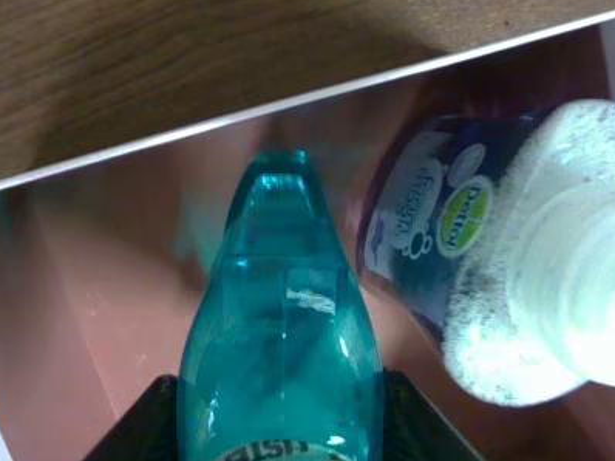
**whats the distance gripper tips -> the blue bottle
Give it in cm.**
About 2.1 cm.

